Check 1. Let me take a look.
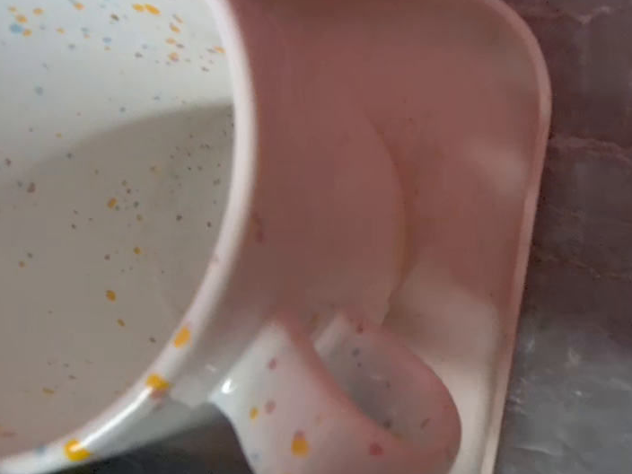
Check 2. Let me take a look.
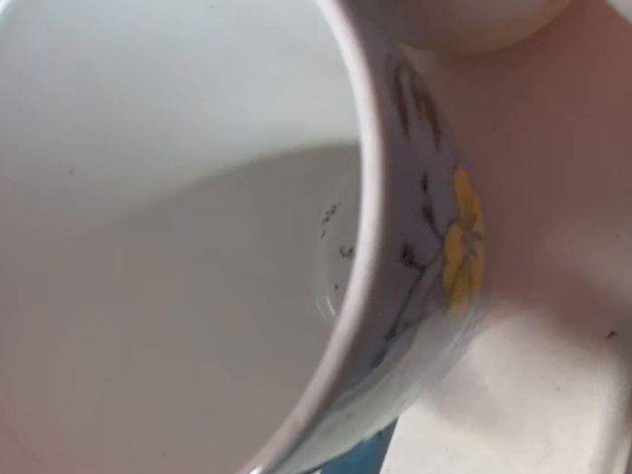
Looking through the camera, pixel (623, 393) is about fourteen centimetres away.
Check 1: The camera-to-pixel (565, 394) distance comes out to fifteen centimetres.
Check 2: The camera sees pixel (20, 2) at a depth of eleven centimetres.
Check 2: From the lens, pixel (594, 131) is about fifteen centimetres away.
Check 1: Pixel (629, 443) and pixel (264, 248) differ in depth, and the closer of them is pixel (264, 248).
